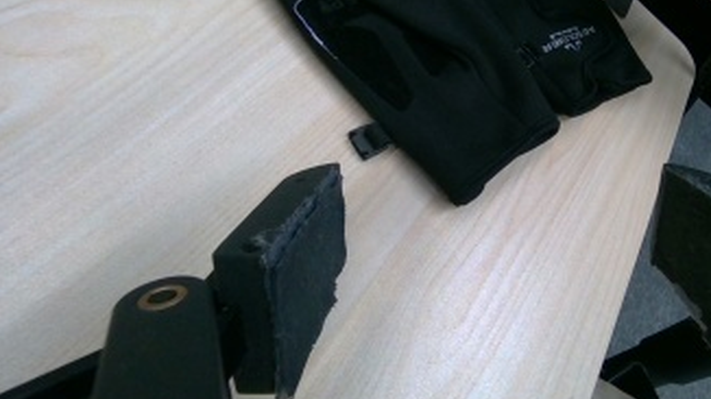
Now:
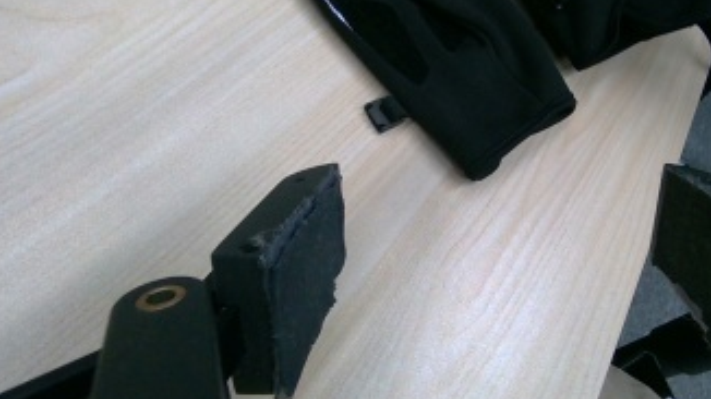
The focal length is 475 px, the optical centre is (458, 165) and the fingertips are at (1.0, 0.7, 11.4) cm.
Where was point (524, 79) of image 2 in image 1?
[507, 102]
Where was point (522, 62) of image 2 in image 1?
[505, 84]
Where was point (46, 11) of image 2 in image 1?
[25, 47]
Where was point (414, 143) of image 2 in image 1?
[398, 170]
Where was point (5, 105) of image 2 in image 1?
out of view
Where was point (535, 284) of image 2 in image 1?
[520, 308]
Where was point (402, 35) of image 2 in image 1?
[385, 61]
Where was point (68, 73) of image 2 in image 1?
[48, 108]
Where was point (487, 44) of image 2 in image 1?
[470, 68]
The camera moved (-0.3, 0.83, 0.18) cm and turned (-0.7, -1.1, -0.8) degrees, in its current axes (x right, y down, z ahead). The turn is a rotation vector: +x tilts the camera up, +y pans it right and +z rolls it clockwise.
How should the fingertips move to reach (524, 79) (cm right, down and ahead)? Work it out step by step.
In image 1: (507, 102)
Lens distortion: small
Without the rotation = (507, 102) rotated by (0.7, 1.1, 0.8) degrees = (517, 97)
Disparity in y = 97 - 79 = 18 px
Pixels from centre = 97 - 165 = -68 px
Depth = (focal length * move down - pixels from centre * move ahead) / disparity = (475 * 0.83 - (-68) * 0.18) / 18 = (394.25 - (-12.24)) / 18 = 406.49 / 18 = 22.6 cm
Right of the camera = (x - centre x) * depth / focal length = (524 - 458) * 22.6 / 475 = 3.1 cm
Down from the camera = (y - centre y) * depth / focal length = (79 - 165) * 22.6 / 475 = -4.1 cm
Offset = (right, down, depth) - fingertips = (3.1, -4.1, 22.6) - (1.0, 0.7, 11.4) = (2.1, -4.8, 11.2) cm
Between the fingers? no
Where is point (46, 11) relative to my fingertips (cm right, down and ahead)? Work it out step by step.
In image 1: (25, 47)
Lens distortion: small
Without the rotation = (25, 47) rotated by (0.7, 1.1, 0.8) degrees = (42, 37)
Disparity in y = 37 - 11 = 26 px
Pixels from centre = 37 - 165 = -128 px
Depth = (focal length * move down - pixels from centre * move ahead) / disparity = (475 * 0.83 - (-128) * 0.18) / 26 = (394.25 - (-23.04)) / 26 = 417.29 / 26 = 16.0 cm
Right of the camera = (x - centre x) * depth / focal length = (46 - 458) * 16.0 / 475 = -13.9 cm
Down from the camera = (y - centre y) * depth / focal length = (11 - 165) * 16.0 / 475 = -5.2 cm
Offset = (right, down, depth) - fingertips = (-13.9, -5.2, 16.0) - (1.0, 0.7, 11.4) = (-14.9, -5.9, 4.6) cm
Between the fingers? no
